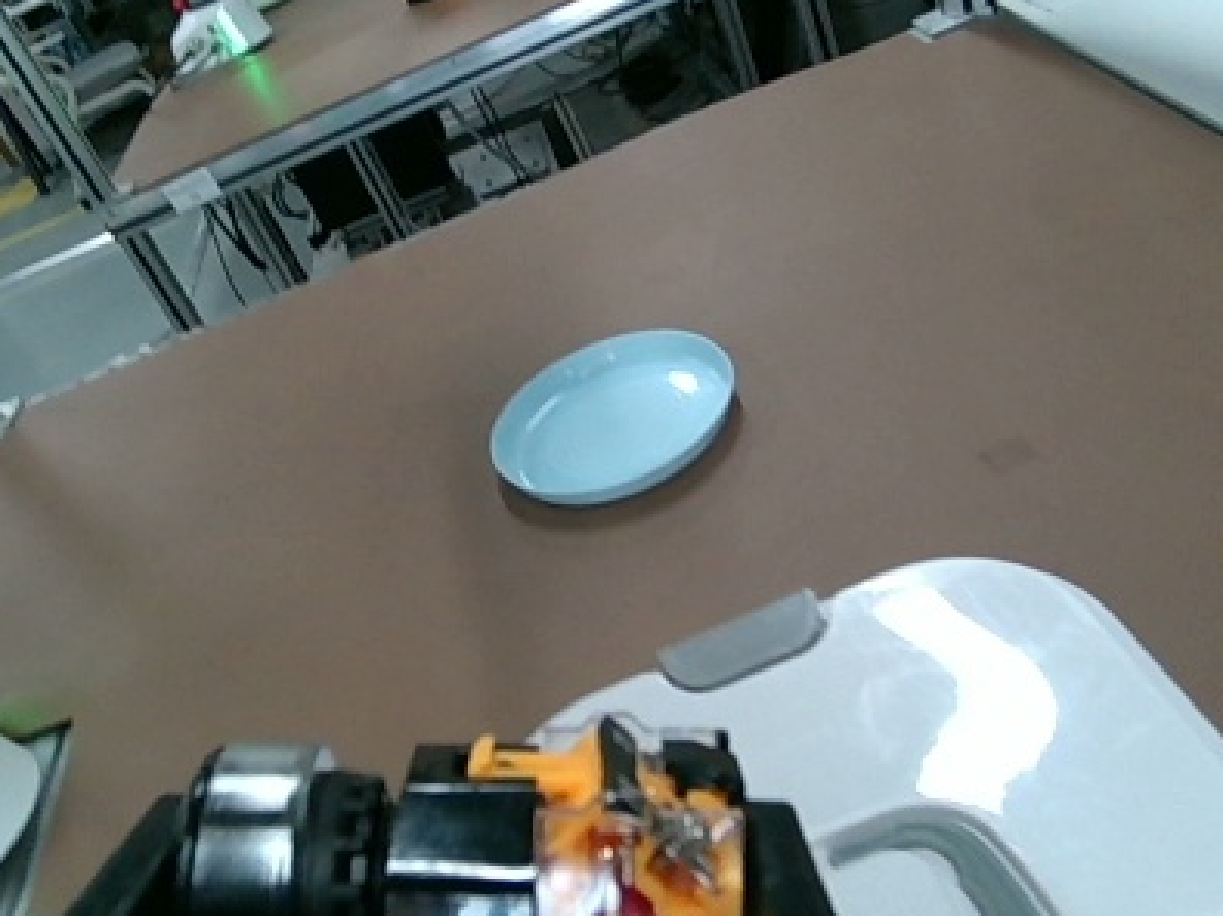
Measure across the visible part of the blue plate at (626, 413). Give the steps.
True size ≈ 18.5 cm
Edge pixels: (492, 459), (733, 379)
Size in pixels = sqrt((733 - 492)^2 + (459 - 379)^2) = 254 px
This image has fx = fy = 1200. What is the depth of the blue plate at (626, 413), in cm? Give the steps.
Distance = focal length * true size / size in pixels = 1200 * 18.5 / 254 = 87.4 cm
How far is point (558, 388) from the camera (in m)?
0.939
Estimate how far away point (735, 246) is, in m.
1.049
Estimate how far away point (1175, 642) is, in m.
0.571
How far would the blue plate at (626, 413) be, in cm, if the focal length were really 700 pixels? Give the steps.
Distance = focal length * true size / size in pixels = 700 * 18.5 / 254 = 51.0 cm
